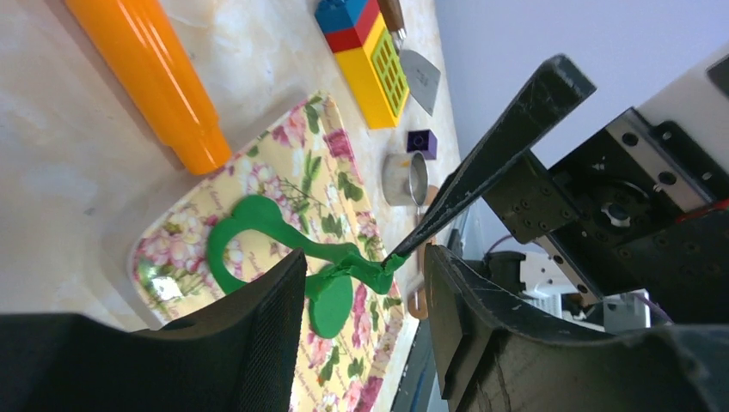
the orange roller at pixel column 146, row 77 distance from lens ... 16 cm
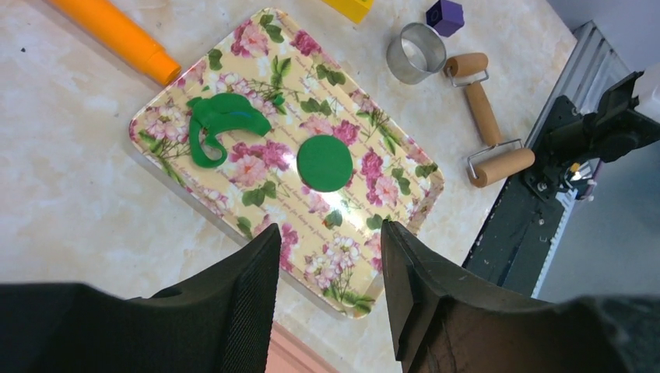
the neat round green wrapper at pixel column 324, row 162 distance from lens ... 37 cm
